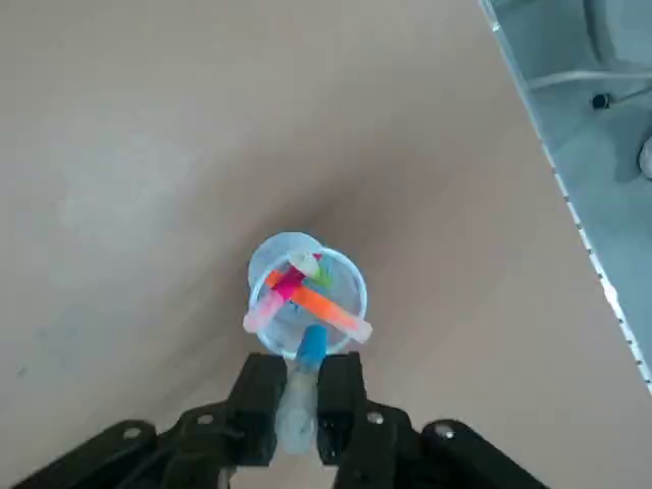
From where the picture was taken, the surface at (96, 53) is about 0.313 m away.
Relative to the camera, the surface at (510, 271) sits at a depth of 0.454 m.
From the look of it, the surface at (233, 91) is 0.344 m from the camera.
